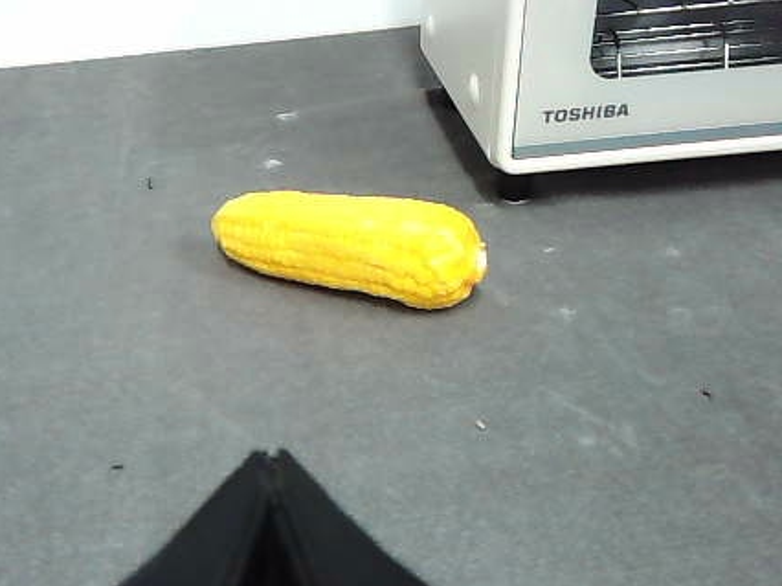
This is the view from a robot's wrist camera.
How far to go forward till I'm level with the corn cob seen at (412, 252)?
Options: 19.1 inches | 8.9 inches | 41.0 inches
8.9 inches
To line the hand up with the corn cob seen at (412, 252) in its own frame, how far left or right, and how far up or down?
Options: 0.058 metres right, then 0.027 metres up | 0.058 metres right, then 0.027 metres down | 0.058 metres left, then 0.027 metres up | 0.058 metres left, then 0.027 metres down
0.058 metres right, then 0.027 metres down
